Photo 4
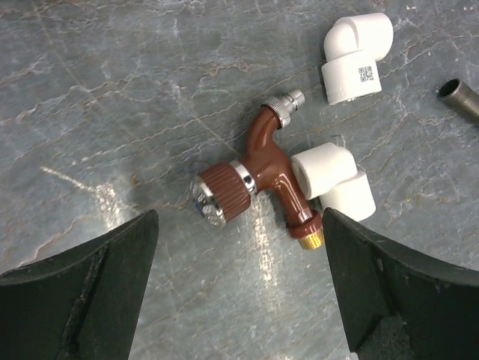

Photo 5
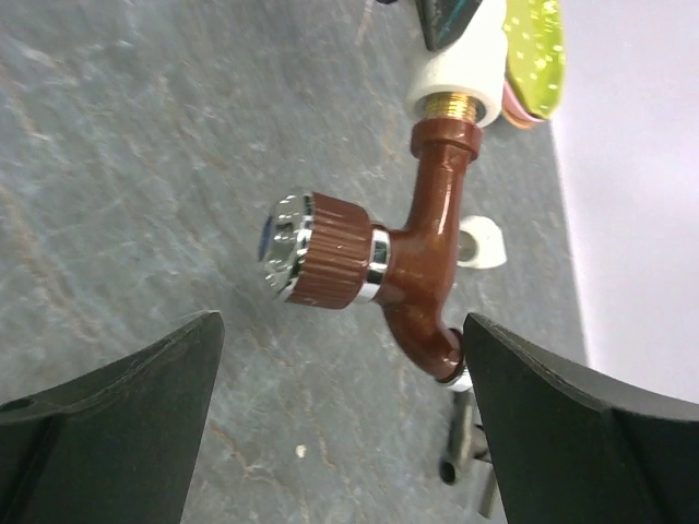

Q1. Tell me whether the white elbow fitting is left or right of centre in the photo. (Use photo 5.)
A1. right

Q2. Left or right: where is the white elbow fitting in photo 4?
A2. right

